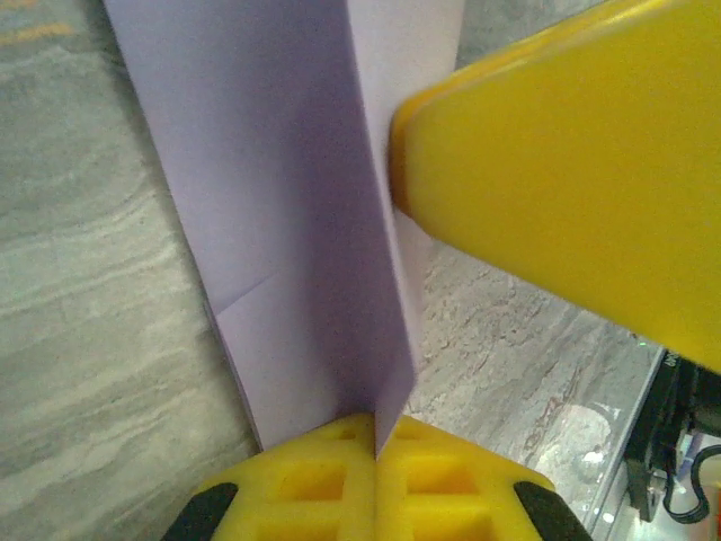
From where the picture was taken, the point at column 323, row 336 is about 3.4 inches away.
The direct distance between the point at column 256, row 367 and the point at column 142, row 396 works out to 0.7 inches.
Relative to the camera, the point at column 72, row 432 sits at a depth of 2.3 inches.
